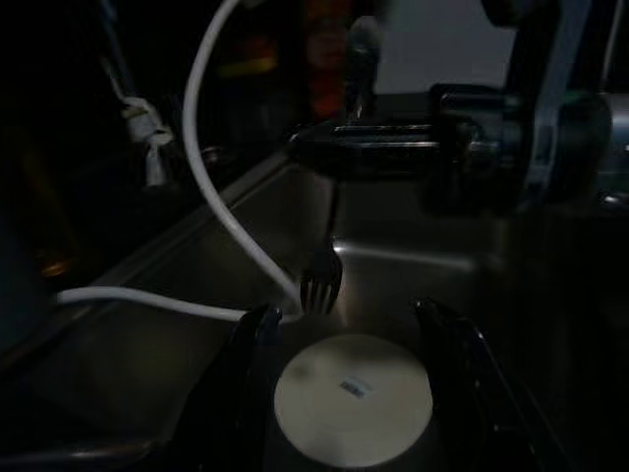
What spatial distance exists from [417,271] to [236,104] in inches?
14.35

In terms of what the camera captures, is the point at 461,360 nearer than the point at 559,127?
Yes

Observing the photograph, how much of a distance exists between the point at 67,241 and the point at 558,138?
0.385 meters

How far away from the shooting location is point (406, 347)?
501 millimetres

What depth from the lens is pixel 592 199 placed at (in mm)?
160

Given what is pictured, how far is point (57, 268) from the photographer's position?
0.351 metres

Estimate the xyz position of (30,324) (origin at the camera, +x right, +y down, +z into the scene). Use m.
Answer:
(-0.208, 0.064, 0.284)

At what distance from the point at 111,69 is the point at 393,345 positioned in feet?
1.485

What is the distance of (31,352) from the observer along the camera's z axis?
291 mm

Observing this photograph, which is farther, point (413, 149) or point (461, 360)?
point (413, 149)

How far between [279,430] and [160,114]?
1.195ft

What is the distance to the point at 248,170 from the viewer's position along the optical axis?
53.7 cm

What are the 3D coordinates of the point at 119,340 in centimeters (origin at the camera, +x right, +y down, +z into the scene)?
(-17.4, 9.2, 34.6)

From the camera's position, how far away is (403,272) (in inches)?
23.62

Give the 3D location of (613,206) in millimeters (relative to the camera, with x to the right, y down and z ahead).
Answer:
(119, -12, 160)

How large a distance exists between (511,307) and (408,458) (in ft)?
0.763

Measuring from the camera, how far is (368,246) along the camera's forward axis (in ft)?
2.072

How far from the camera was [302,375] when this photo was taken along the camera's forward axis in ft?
1.566

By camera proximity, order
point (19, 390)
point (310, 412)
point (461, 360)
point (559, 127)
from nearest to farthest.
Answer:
1. point (461, 360)
2. point (559, 127)
3. point (19, 390)
4. point (310, 412)

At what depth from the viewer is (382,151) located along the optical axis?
6.49 inches

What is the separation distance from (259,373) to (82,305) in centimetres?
31.4

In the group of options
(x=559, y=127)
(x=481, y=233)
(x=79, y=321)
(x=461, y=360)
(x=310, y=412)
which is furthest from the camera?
(x=481, y=233)

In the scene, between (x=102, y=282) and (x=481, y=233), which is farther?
(x=481, y=233)
